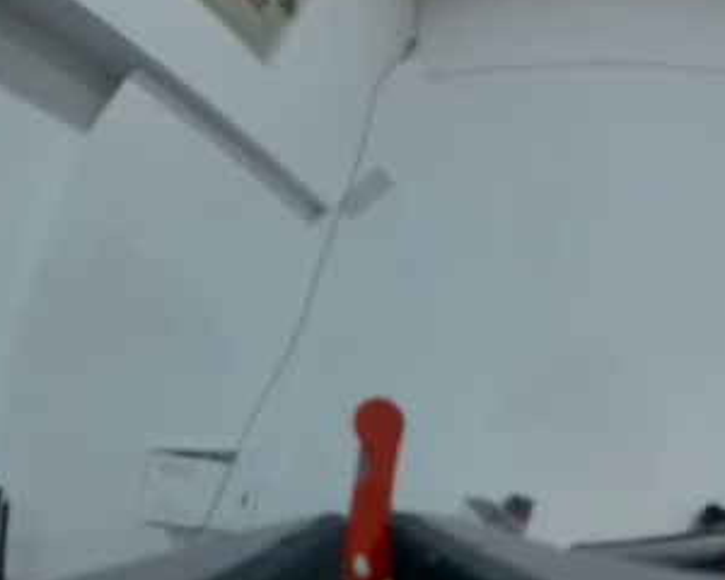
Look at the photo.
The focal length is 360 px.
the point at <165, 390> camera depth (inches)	30.1
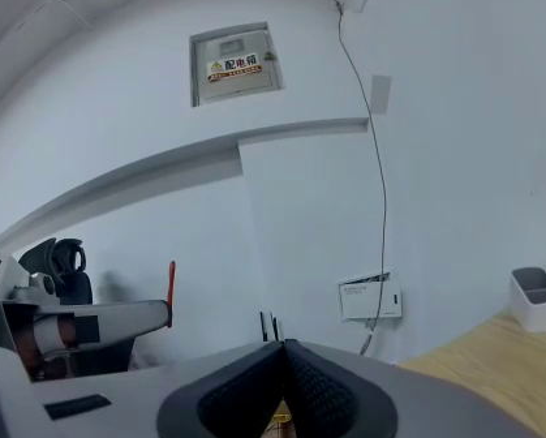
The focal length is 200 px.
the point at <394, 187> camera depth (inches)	34.6
